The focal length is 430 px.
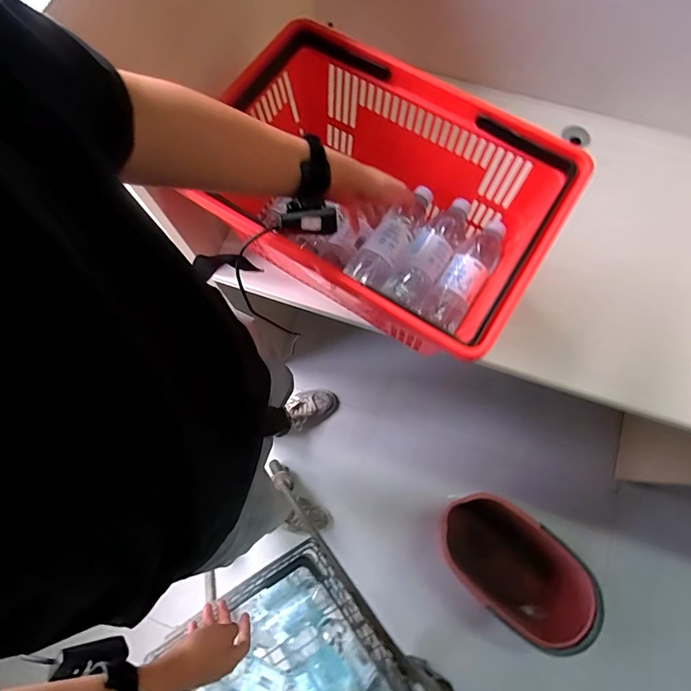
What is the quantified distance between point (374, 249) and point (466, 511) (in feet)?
3.155

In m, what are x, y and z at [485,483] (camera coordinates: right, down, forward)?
(0.421, 0.415, 1.284)

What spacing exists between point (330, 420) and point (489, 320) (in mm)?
1004

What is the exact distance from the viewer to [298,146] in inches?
18.00

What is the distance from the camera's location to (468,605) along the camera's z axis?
3.840 ft

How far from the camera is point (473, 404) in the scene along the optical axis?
1.350 metres

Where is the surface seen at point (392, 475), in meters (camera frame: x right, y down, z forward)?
(0.152, 0.419, 1.379)

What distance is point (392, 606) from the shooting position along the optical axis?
3.925ft

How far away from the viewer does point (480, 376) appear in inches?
52.24

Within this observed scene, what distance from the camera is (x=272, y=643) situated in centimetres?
83.4

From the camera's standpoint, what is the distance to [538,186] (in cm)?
59.5

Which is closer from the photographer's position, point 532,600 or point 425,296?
point 425,296

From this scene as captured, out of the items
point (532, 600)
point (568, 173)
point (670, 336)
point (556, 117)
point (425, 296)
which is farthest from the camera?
point (532, 600)

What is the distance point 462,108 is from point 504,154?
0.284 ft

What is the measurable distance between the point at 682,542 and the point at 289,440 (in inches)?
59.94

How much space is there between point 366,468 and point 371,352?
0.384 meters

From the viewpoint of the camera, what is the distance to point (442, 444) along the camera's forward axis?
1369 millimetres

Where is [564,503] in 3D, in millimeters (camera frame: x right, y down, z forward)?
(600, 433, 1174)

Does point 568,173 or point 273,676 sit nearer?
point 568,173

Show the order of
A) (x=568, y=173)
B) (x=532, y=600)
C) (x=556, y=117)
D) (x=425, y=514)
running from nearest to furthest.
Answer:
(x=568, y=173) → (x=556, y=117) → (x=532, y=600) → (x=425, y=514)

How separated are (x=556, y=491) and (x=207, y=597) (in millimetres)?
944

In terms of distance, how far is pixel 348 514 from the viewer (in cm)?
133.6

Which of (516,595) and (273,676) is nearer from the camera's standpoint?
(273,676)
